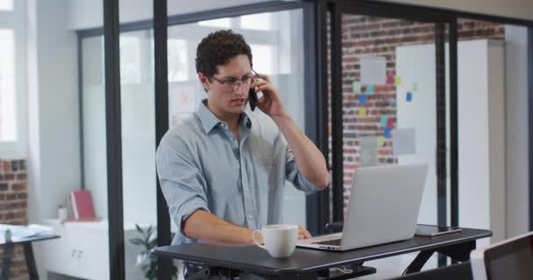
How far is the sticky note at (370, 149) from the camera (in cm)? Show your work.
Edge pixels: (369, 136), (369, 166)
Physical span ~ 17.9 cm
Span in the image = 166 - 136 = 30 px
Focal length ~ 830 px
Depth = focal length * physical span / span in the image = 830 * 17.9 / 30 = 495.2 cm
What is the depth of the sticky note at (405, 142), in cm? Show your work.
Edge pixels: (404, 127), (404, 155)
Physical span ~ 17.2 cm
Span in the image = 155 - 127 = 28 px
Depth = focal length * physical span / span in the image = 830 * 17.2 / 28 = 509.9 cm
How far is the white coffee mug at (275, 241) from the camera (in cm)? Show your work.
Edge pixels: (253, 241), (297, 241)
Physical span ~ 11.0 cm
Span in the image = 297 - 253 = 44 px
Depth = focal length * physical span / span in the image = 830 * 11.0 / 44 = 207.5 cm
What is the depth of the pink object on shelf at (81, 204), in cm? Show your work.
Edge pixels: (80, 189), (85, 220)
Physical span ~ 13.8 cm
Span in the image = sqrt((85 - 80)**2 + (220 - 189)**2) = 31 px
Depth = focal length * physical span / span in the image = 830 * 13.8 / 31 = 369.5 cm
